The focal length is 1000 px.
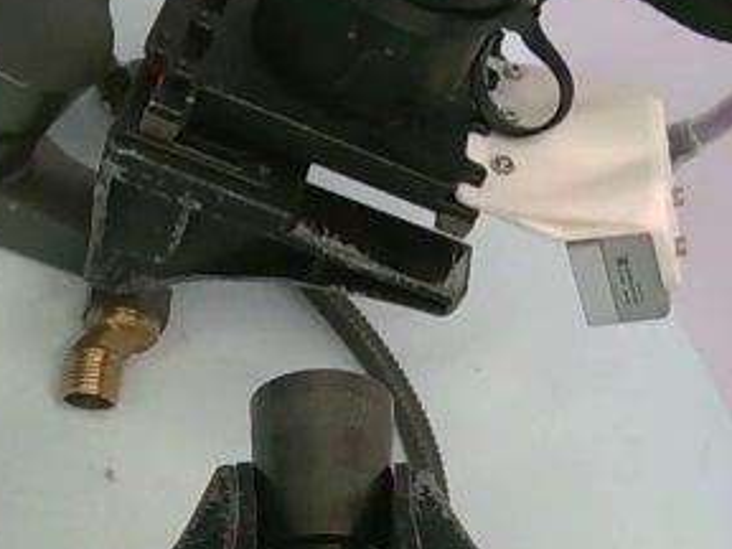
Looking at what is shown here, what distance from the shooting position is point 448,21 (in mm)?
231

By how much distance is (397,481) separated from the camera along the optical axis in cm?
13.3

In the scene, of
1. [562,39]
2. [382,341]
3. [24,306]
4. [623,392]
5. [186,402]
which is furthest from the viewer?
[562,39]

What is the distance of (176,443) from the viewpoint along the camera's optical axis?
0.353 meters

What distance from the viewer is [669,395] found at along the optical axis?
1.969 feet

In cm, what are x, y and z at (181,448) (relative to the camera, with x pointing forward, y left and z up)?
(35.3, 6.7, -6.3)

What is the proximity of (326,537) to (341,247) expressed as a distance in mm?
137

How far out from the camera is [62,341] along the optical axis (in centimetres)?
34.2

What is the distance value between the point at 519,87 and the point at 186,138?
0.307 ft

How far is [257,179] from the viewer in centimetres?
25.1

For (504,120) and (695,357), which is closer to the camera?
(504,120)

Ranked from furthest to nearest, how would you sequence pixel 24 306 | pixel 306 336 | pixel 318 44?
1. pixel 306 336
2. pixel 24 306
3. pixel 318 44

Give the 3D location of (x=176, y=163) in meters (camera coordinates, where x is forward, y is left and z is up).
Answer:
(0.245, 0.046, 0.027)

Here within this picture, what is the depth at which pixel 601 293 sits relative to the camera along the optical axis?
28.4 centimetres

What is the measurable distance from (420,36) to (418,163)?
3.2 centimetres

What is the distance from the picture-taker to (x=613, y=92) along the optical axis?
0.287 m

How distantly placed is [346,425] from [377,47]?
12.0 centimetres

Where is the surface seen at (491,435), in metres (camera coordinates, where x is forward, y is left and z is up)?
(0.470, -0.060, -0.077)

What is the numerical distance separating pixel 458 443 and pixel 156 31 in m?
0.260

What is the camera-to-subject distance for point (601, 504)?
50.2 centimetres

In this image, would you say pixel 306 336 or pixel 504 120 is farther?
pixel 306 336

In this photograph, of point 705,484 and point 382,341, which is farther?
point 705,484

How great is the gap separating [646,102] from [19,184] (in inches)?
7.69
